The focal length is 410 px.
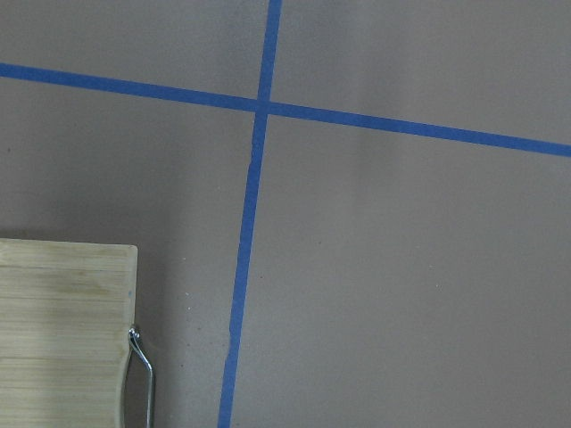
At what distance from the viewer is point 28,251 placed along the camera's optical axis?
0.305m

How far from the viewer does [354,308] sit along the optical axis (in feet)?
1.164

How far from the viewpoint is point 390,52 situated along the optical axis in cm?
34.9

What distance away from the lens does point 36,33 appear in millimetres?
316

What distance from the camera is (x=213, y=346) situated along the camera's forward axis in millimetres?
342

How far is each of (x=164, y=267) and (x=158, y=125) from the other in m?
0.115

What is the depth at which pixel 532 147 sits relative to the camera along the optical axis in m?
0.367

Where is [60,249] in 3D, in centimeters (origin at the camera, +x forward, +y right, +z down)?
(30.8, -16.9, 2.7)

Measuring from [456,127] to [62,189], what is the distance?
33.0 centimetres

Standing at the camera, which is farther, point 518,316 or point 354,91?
point 518,316

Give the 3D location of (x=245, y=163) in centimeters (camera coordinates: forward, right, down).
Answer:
(33.9, -3.3, -4.0)

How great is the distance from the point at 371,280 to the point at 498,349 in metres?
0.136

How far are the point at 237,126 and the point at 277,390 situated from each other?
8.83 inches

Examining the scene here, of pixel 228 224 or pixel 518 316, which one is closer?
pixel 228 224

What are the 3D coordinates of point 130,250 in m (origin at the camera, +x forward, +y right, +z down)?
(0.318, -0.120, 0.029)

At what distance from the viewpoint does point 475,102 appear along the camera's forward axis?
359mm

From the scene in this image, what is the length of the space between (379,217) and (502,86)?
15.9 centimetres

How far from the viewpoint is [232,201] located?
339 mm

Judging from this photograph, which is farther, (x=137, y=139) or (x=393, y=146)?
(x=393, y=146)

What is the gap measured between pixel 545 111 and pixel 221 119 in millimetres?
287

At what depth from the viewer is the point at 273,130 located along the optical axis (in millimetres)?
340
